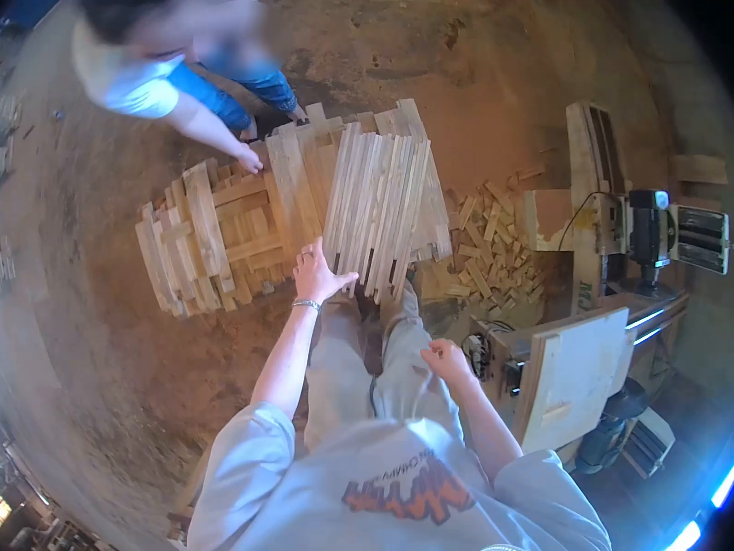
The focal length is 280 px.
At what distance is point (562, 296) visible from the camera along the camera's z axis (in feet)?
5.047

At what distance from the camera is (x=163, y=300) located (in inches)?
34.81

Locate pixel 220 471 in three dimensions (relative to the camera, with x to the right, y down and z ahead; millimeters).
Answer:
(-143, 197, 204)

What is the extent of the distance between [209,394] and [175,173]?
1.193 meters

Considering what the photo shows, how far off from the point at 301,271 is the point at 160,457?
2.089 m

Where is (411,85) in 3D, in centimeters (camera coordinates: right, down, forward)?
(22.8, -88.6, 109.3)

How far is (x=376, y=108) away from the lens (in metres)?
1.118

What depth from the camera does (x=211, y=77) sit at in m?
0.611

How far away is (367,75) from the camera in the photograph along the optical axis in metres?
1.066

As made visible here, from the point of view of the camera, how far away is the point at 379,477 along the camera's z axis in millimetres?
310

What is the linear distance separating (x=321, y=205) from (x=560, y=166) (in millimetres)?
1301

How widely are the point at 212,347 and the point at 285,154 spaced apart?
104.1 cm

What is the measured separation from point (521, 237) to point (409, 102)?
0.939 meters

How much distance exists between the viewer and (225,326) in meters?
1.251

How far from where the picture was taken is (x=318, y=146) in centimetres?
71.7

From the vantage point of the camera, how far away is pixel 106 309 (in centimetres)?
113.8

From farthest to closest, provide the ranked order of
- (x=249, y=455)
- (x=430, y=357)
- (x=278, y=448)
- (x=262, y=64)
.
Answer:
(x=262, y=64) > (x=430, y=357) > (x=278, y=448) > (x=249, y=455)

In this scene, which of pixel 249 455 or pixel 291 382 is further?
pixel 291 382

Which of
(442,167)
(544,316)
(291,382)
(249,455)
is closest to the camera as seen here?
(249,455)

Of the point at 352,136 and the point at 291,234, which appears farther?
the point at 291,234

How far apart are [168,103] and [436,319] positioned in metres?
1.319

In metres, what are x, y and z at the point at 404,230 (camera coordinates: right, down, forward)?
(0.102, -0.120, 0.743)

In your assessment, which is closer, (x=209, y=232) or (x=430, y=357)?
(x=430, y=357)
